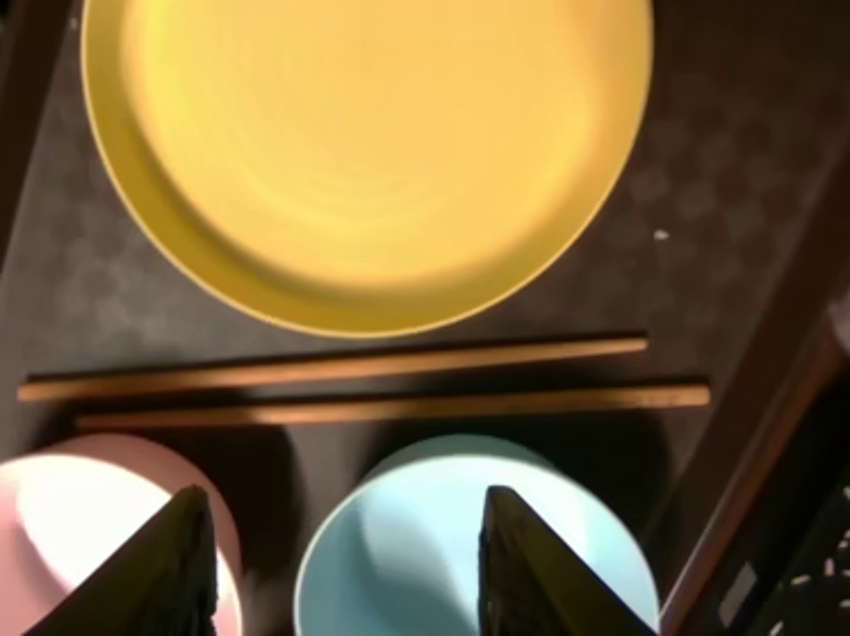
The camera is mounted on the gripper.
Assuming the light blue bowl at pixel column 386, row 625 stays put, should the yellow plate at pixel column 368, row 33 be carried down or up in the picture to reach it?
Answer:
Down.
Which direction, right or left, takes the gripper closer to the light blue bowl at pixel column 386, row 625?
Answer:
Right.
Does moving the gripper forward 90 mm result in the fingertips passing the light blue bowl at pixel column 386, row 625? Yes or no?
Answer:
No.
